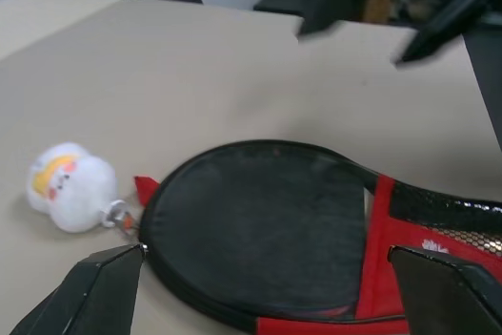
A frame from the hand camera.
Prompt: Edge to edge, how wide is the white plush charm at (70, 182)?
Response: 61 mm

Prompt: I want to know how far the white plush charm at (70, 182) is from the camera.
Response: 258 mm

